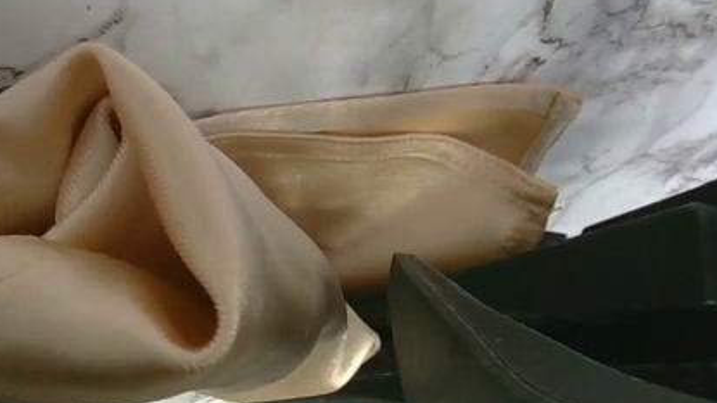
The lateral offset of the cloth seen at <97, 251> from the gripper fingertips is 1.3 cm to the left.
